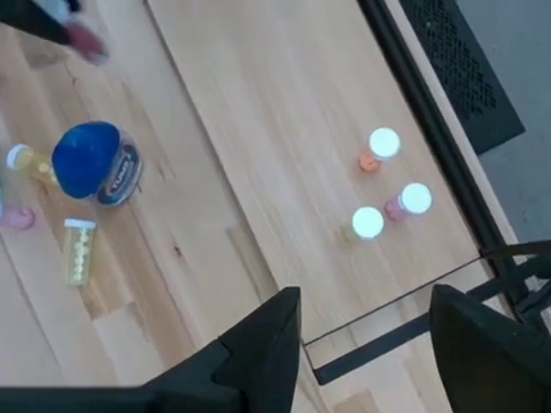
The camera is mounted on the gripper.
Rotate the picture so its left edge becomes the top. Is the round white cap at column 415, row 198 now below or above the small yellow bottle at column 27, row 160?
A) below
B) above
Answer:
A) below
For someone standing across from the camera and looking straight back at it, is the small yellow bottle at column 27, row 160 to the left or right of the round white cap at column 415, row 198?
A) right
B) left
Answer:
A) right
